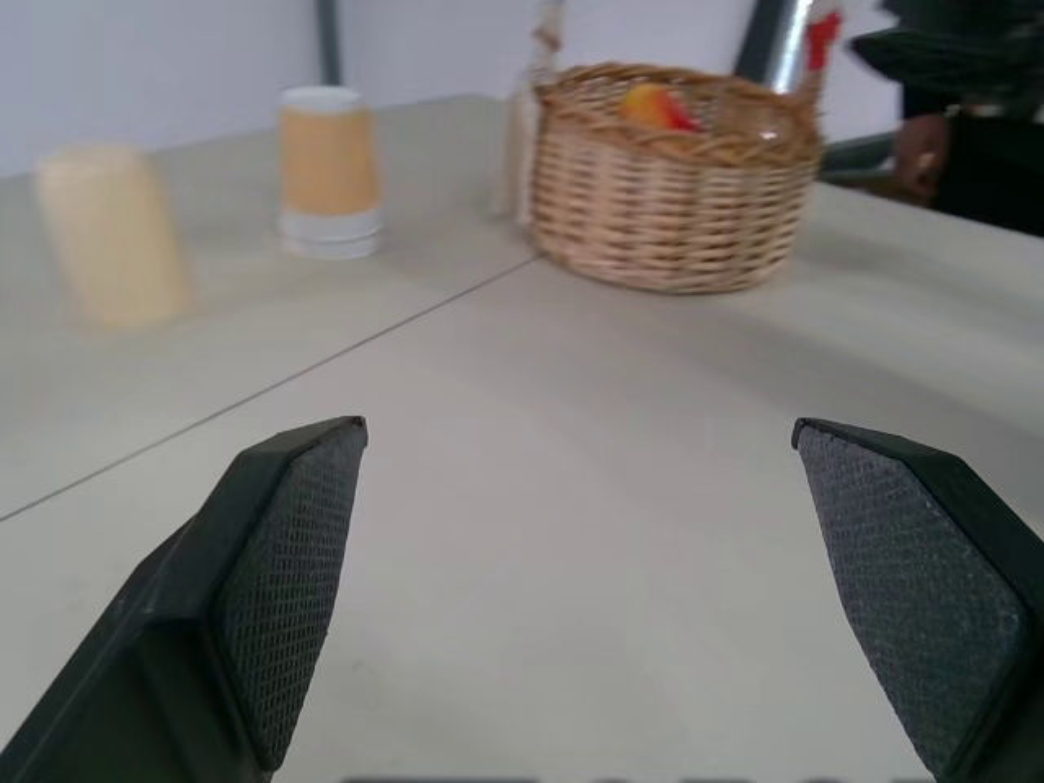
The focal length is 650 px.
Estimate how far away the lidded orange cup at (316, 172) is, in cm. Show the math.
Physical span ~ 6.3 cm
Endpoints: (281, 172), (377, 172)
Span in pixels = 377 - 281 = 96 px
Depth = focal length * physical span / span in pixels = 650 * 6.3 / 96 = 42.7 cm
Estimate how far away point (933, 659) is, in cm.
7.0
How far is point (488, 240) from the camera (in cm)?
50.2
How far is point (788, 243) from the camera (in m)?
0.45
